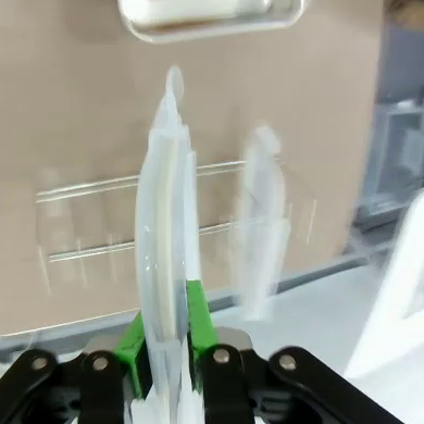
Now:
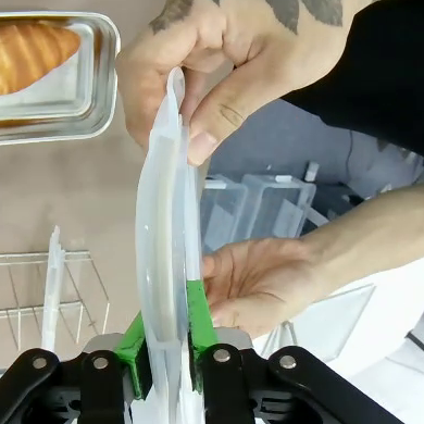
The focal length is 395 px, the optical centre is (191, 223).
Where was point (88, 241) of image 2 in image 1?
[280, 143]
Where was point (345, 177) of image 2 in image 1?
out of view
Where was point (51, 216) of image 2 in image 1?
[243, 118]
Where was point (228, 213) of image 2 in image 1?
hidden
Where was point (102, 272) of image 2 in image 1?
[293, 177]
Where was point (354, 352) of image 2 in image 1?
out of view
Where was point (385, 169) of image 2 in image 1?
out of view
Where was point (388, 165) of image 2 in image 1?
out of view
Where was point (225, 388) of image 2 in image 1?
on the gripper
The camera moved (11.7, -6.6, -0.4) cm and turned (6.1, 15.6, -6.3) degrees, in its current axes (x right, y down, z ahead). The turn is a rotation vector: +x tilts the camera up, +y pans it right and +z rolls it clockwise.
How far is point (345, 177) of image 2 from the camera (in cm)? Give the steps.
Match in image 1: out of view, so can't triangulate
Estimated depth ≈ 214.5 cm
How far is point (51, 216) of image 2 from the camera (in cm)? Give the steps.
Match in image 1: (243, 118)
Lens distortion: too large to triangulate
Estimated depth ≈ 46.0 cm
